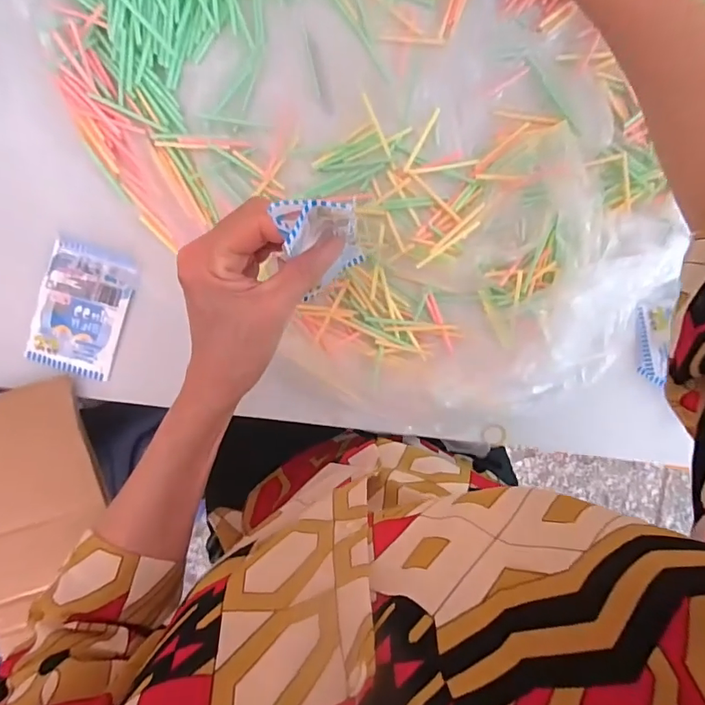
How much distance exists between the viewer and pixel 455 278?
403 millimetres

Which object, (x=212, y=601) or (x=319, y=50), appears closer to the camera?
(x=212, y=601)

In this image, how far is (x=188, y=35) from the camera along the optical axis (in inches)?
15.02

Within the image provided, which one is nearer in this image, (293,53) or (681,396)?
(681,396)

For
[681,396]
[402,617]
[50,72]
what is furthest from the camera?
[50,72]

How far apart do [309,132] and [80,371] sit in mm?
274

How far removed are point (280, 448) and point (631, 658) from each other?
42.5 centimetres

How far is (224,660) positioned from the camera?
223 millimetres

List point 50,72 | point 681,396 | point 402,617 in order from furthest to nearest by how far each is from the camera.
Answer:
point 50,72, point 681,396, point 402,617

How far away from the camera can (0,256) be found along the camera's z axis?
1.267 ft

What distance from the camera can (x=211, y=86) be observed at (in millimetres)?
386

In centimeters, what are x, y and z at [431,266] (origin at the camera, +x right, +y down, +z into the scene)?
(6.6, -7.2, 40.2)

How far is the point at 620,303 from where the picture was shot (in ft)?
1.32

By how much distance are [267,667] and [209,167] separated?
34.9cm

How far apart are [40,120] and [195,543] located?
430 millimetres

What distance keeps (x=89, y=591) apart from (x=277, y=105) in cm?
37.9

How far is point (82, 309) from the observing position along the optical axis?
1.275ft

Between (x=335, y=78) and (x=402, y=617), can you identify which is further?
(x=335, y=78)

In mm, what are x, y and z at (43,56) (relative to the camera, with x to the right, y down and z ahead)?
(-231, -221, 357)

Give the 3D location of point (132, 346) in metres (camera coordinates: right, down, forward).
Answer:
(-0.187, -0.005, 0.406)

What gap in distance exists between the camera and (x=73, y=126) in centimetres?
37.4

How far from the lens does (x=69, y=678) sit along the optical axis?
256mm

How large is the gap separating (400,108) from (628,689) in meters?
0.40
